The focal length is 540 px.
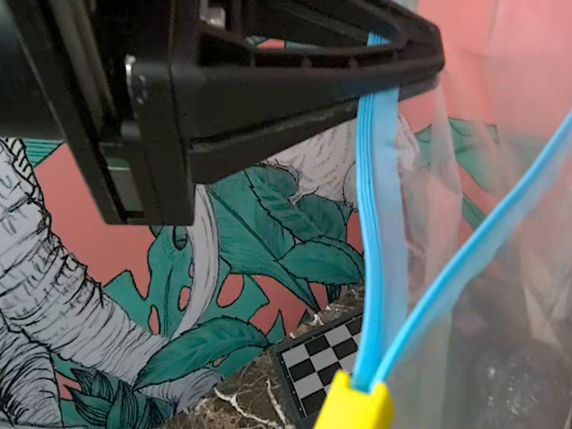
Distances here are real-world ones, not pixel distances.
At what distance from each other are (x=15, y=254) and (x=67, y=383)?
15.5cm

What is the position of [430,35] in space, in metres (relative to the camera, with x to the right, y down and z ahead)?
(0.044, -0.049, 0.155)

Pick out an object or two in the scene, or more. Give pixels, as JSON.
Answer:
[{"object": "dark eggplant", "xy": [508, 394]}]

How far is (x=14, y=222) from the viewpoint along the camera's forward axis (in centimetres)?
59.8

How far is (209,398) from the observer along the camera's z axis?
2.210 ft

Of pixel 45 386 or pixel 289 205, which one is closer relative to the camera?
pixel 45 386

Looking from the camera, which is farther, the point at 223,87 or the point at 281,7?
the point at 281,7

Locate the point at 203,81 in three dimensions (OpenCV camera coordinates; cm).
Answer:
(-1.7, -2.7, 12.1)

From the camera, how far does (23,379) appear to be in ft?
2.074

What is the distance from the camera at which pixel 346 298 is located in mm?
760

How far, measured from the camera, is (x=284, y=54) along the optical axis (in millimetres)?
134

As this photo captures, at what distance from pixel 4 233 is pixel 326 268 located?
1.348ft

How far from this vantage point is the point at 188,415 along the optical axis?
0.661 m

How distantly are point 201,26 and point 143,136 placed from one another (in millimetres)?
28

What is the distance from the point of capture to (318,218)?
0.782 meters

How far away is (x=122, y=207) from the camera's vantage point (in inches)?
6.40

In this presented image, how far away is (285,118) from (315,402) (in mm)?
467

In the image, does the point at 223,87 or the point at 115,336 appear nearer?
the point at 223,87
